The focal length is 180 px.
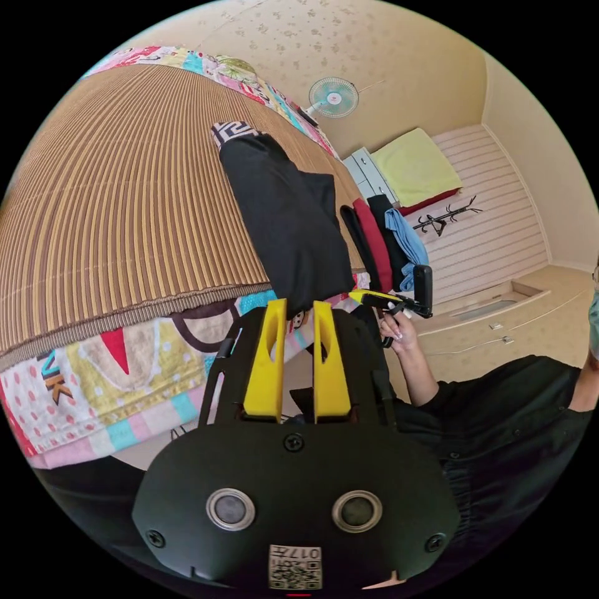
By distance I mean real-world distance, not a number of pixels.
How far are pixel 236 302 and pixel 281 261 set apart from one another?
9.7cm

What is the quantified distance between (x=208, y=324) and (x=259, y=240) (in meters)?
0.145

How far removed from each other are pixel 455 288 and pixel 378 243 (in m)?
2.414

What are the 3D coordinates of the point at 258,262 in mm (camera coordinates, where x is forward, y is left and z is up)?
(249, 62, 62)

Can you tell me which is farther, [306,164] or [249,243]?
[306,164]

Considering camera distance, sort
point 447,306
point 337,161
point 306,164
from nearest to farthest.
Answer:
point 306,164 → point 337,161 → point 447,306

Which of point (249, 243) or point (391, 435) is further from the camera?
point (249, 243)

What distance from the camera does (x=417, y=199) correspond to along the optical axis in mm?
1730

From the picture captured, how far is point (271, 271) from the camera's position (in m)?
0.262

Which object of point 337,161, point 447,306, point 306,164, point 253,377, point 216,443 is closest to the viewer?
point 216,443

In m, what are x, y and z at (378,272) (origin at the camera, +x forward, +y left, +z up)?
(0.698, -0.330, 0.140)

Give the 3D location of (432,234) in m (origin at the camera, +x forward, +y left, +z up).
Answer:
(1.948, -1.851, 1.000)

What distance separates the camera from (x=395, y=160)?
1655mm

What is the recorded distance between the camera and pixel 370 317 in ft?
1.850

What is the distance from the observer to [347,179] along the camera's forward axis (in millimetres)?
1024

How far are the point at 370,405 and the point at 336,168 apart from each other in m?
1.292

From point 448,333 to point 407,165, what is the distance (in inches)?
83.76

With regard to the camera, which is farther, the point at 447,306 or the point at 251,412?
the point at 447,306

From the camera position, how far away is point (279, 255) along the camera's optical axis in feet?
0.865

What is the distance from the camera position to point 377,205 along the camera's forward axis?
61.3cm

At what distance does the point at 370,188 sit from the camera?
1.882 metres

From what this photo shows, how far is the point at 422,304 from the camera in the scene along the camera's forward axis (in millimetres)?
343

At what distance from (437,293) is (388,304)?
104.47 inches
